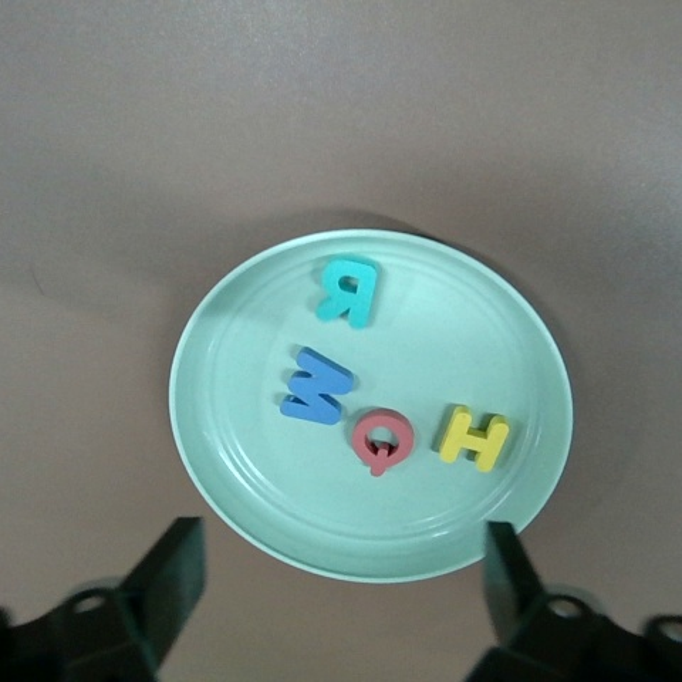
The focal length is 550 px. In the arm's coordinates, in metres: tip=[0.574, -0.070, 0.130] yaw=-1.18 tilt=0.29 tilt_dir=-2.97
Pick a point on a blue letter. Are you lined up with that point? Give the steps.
Blue letter: at (326, 380)
Going straight down, the gripper lands at: (375, 373)
Offset right in the image ≈ -0.025 m
Offset up in the image ≈ 0.000 m
Image right, in the arm's axes = (cos(yaw), sin(yaw)) = (cos(-1.18), sin(-1.18)) = (0.381, -0.925)
Image up, in the arm's axes = (-sin(yaw), cos(yaw)) = (0.925, 0.381)
Move = offset right × image right + offset up × image up = -0.025 × (0.381, -0.925) + 0.000 × (0.925, 0.381) = (-0.010, 0.023) m
Target = tip + move = (0.574, -0.070) + (-0.010, 0.023) = (0.564, -0.047) m
Length of the move = √((-0.010)² + 0.023²) = 0.025 m
Lined up (within 0.02 m)? 0.025 ≥ 0.02, so no
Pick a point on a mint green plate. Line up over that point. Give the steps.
Mint green plate: at (452, 337)
Going straight down, the gripper lands at: (375, 373)
Offset right in the image ≈ 0.040 m
Offset up in the image ≈ 0.020 m
Image right, in the arm's axes = (cos(yaw), sin(yaw)) = (cos(-1.18), sin(-1.18)) = (0.381, -0.925)
Image up, in the arm's axes = (-sin(yaw), cos(yaw)) = (0.925, 0.381)
Move = offset right × image right + offset up × image up = 0.040 × (0.381, -0.925) + 0.020 × (0.925, 0.381) = (0.034, -0.029) m
Target = tip + move = (0.574, -0.070) + (0.034, -0.029) = (0.608, -0.099) m
Length of the move = √(0.034² + (-0.029)²) = 0.045 m
Lined up before the move (within 0.02 m)? 0.045 ≥ 0.02, so no
